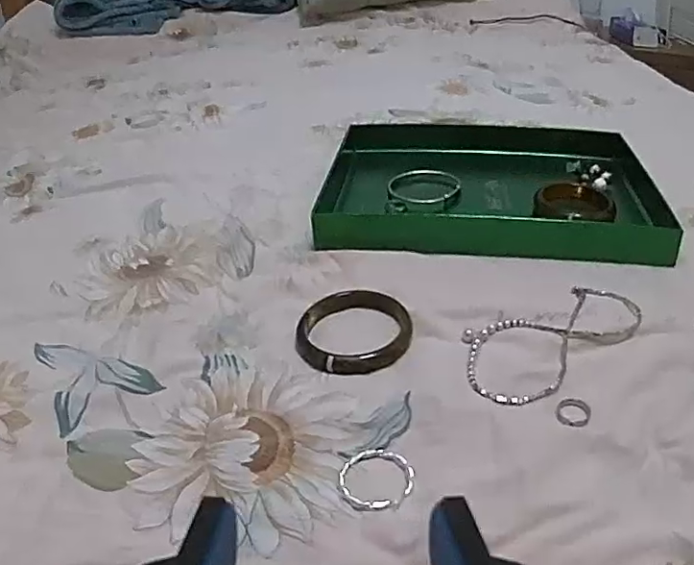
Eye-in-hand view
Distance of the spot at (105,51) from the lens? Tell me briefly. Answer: Approximately 1395 millimetres.
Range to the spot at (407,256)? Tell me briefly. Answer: Roughly 453 millimetres from the viewpoint.
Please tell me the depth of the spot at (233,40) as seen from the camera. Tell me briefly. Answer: About 1338 millimetres.
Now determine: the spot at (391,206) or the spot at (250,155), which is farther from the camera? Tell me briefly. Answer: The spot at (250,155), I'd say.
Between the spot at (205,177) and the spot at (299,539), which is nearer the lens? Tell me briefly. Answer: The spot at (299,539), I think.
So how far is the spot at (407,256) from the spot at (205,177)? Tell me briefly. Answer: Approximately 277 millimetres.
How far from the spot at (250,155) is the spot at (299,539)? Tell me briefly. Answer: Roughly 492 millimetres in a straight line.
